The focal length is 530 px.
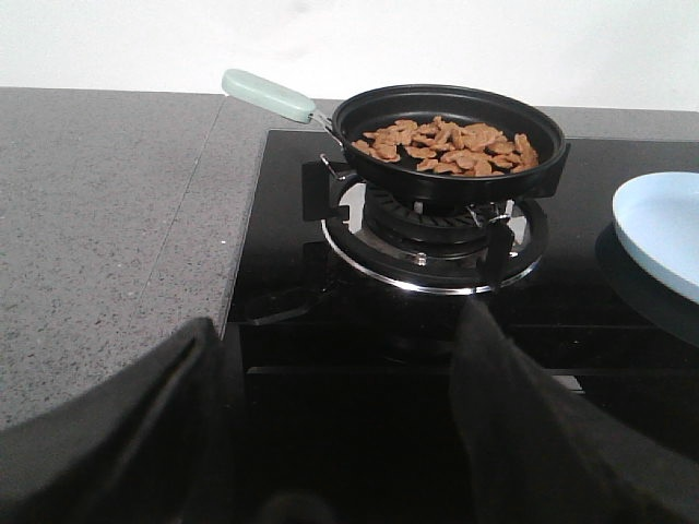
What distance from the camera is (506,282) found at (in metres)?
0.377

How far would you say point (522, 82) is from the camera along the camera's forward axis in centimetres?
65.5

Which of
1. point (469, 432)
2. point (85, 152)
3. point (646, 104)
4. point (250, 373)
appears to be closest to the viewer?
point (469, 432)

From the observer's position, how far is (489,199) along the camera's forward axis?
1.121 ft

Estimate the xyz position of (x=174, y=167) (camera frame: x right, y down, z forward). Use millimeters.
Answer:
(-165, -66, 502)

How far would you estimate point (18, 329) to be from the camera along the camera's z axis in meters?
0.331

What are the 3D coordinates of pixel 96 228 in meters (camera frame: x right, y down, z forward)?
(-0.197, -0.007, 0.419)

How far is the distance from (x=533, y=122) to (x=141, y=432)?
402 mm

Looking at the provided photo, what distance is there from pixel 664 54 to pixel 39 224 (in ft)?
2.239

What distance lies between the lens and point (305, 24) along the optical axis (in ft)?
1.988

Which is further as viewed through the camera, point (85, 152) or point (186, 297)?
point (85, 152)

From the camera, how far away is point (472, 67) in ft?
2.101

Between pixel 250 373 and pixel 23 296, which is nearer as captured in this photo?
pixel 250 373

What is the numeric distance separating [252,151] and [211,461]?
1.492 feet

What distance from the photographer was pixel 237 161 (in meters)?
0.518

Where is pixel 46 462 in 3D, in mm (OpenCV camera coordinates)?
(-35, 26, 63)

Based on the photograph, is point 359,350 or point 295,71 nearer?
point 359,350

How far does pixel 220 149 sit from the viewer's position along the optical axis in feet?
1.760

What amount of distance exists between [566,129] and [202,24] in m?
0.429

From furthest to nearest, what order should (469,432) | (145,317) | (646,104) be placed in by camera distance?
(646,104) > (145,317) > (469,432)

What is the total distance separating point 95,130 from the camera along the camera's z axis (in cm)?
55.6

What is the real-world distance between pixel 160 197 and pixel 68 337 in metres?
0.163

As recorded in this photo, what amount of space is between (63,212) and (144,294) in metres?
0.132
